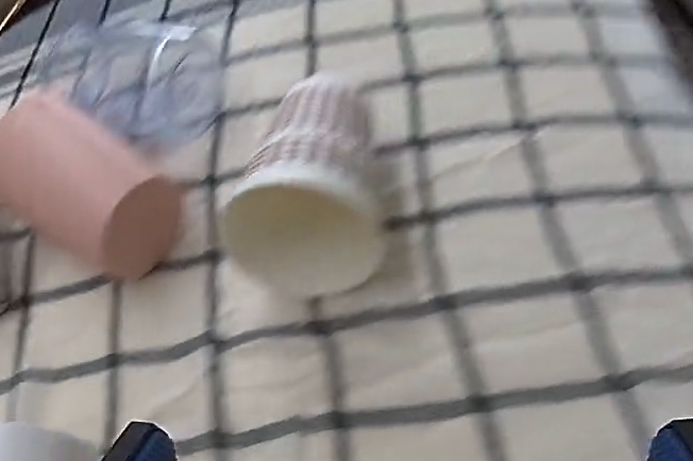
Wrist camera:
Q: If you pull the pink cup at (56, 170) toward the centre of the photo, on which side of it are you, right or left?
A: right
Q: If a caption for this image read 'the paper cup at (304, 218) is on the right, the pink cup at (56, 170) is on the left', would the caption contain an error?
A: no
